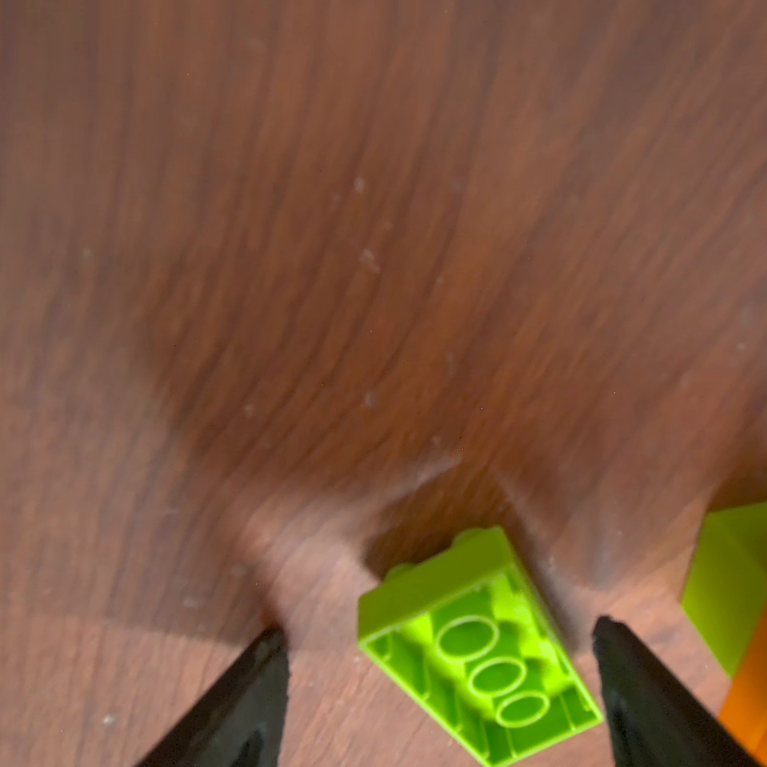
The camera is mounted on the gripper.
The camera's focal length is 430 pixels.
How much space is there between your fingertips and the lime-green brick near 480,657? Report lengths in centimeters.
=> 0.8 centimeters
